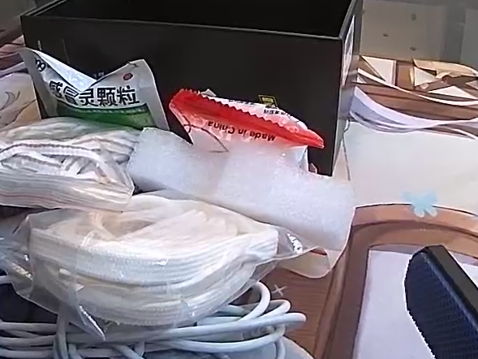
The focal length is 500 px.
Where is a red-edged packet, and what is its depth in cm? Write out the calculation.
Position in the image: (216, 123)
Opposite edges: (173, 113), (323, 146)
Span in pixels = √((323 − 173)² + (146 − 113)²) = 154 px
True span ≈ 6.3 cm
Depth = focal length × true span / span in pixels = 500 × 6.3 / 154 = 20.5 cm
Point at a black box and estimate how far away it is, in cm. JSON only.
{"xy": [239, 35], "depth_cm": 21.6}
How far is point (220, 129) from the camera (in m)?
0.203
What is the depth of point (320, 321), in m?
0.167
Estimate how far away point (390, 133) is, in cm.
27.5
